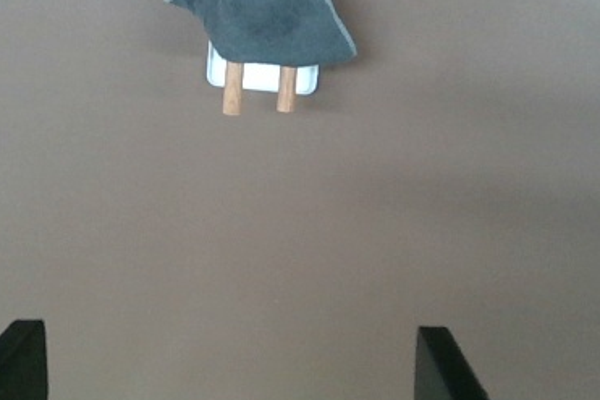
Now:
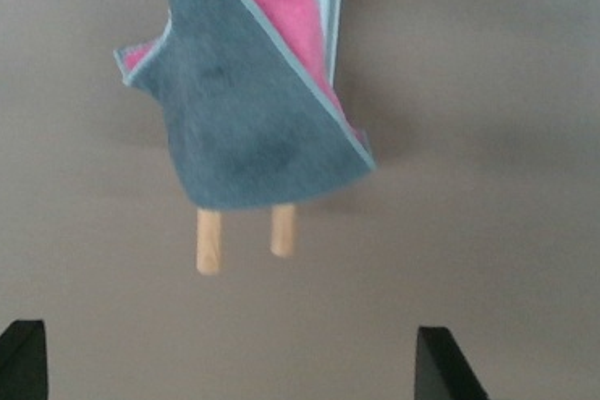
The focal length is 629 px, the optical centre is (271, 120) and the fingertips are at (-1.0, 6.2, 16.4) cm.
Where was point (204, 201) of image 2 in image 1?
[232, 54]
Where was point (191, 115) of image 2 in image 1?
out of view
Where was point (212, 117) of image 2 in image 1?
out of view
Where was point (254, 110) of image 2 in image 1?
out of view
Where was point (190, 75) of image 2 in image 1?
out of view
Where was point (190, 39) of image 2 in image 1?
out of view
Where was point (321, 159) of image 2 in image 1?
[315, 31]
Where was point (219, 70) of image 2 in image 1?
out of view
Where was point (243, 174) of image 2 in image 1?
[260, 34]
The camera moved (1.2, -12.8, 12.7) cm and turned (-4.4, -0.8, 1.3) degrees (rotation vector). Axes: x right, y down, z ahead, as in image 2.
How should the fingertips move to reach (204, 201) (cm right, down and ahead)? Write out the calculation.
Same point in image 1: (232, 54)
Lens distortion: small
With the camera's turn undone = (232, 54) rotated by (4.4, 0.8, -1.3) degrees = (238, 6)
Parallax in y = 6 − 201 = -195 px
Pixels from centre = 6 − 120 = -114 px
Depth = (focal length × move down − pixels from centre × move ahead) ÷ parallax = (629 × (-12.8) − (-114) × 12.7) ÷ (-195) = (-8051.2 − (-1447.8)) ÷ (-195) = -6603.4 ÷ (-195) = 33.9 cm
Right of the camera = (x − centre x) × depth ÷ focal length = (204 − 271) × 33.9 ÷ 629 = -3.6 cm
Down from the camera = (y − centre y) × depth ÷ focal length = (201 − 120) × 33.9 ÷ 629 = 4.4 cm
From the fingertips = (right, down, depth) − fingertips = (-3.6, 4.4, 33.9) − (-1.0, 6.2, 16.4) = (-2.6, -1.8, 17.5) cm
If I closed now, would that point be between the fingertips? no
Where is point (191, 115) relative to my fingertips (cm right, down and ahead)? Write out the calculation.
Same point in image 1: out of view, so can't triangulate
Estimated depth ≈ 32.9 cm
Right of the camera = (x − centre x) × depth ÷ focal length = (191 − 271) × 32.9 ÷ 629 = -4.2 cm
Down from the camera = (y − centre y) × depth ÷ focal length = (115 − 120) × 32.9 ÷ 629 = -0.3 cm
From the fingertips = (right, down, depth) − fingertips = (-4.2, -0.3, 32.9) − (-1.0, 6.2, 16.4) = (-3.2, -6.5, 16.5) cm
If I closed now, would that point be between the fingertips? no
